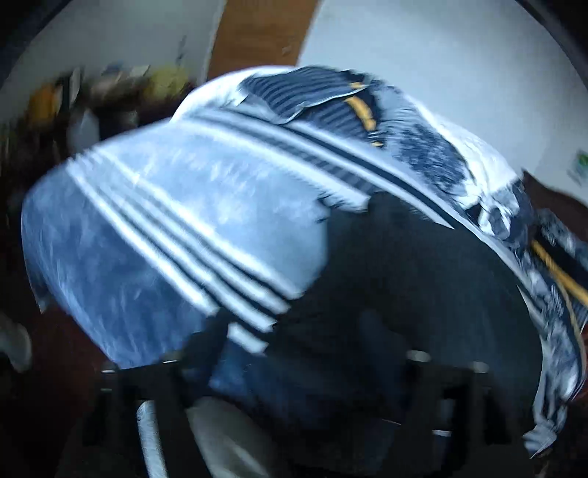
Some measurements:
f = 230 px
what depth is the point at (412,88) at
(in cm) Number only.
128.5
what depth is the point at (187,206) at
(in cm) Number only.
28.9
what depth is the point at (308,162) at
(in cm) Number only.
50.4
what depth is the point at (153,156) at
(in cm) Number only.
35.6
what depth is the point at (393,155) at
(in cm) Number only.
81.5
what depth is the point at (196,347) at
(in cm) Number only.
7.9
